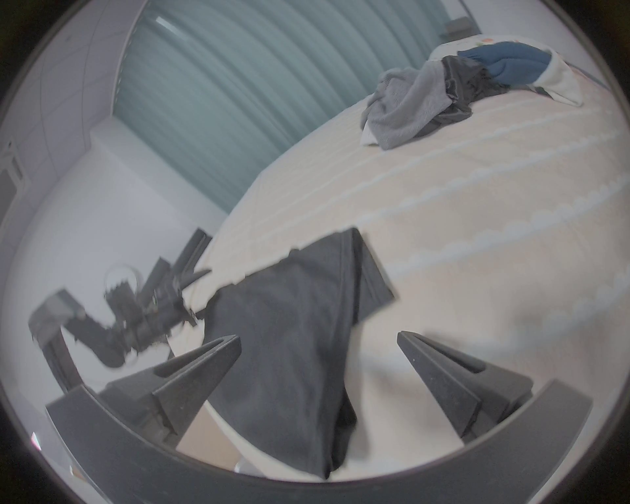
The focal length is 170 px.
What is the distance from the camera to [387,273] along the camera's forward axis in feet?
0.475

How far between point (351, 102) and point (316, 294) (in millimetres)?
1487

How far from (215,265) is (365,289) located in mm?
603

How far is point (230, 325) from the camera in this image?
23.6cm

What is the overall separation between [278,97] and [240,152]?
71.9cm

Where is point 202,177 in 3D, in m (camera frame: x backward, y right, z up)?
(-1.919, -1.507, 1.004)

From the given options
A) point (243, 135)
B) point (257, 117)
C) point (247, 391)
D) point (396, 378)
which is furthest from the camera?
point (243, 135)

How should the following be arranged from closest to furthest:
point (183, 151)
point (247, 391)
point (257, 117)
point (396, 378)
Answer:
point (396, 378), point (247, 391), point (257, 117), point (183, 151)

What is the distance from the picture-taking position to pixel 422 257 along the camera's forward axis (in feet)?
0.427

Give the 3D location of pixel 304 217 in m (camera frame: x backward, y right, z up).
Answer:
(-0.310, -0.019, 0.064)

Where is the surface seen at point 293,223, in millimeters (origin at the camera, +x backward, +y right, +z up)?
(-328, -42, 56)

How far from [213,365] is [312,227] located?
0.763ft

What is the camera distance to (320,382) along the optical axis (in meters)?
0.117

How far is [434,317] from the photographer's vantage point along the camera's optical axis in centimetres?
10.0

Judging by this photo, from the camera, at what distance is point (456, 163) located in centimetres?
14.9

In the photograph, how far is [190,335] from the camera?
0.384m

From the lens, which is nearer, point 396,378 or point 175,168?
point 396,378

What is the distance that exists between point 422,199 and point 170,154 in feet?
9.331

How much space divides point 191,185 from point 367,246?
283.5cm

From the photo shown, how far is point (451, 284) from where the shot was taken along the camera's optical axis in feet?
0.339

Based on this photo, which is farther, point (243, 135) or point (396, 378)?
point (243, 135)

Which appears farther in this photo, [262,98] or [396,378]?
[262,98]

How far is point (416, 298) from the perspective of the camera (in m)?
0.116
